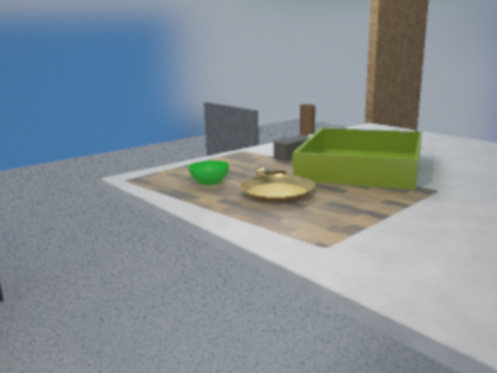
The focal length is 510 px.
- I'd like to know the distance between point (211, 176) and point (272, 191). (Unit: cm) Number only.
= 15
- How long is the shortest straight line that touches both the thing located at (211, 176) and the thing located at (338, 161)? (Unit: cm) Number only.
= 15
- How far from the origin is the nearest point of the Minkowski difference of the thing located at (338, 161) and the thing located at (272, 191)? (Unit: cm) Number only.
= 3
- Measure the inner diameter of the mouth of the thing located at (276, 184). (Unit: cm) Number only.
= 16
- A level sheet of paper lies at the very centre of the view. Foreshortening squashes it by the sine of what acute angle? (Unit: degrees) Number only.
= 17
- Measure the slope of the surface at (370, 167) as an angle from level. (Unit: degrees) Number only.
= 90
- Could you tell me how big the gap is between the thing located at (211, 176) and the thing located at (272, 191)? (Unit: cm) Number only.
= 6
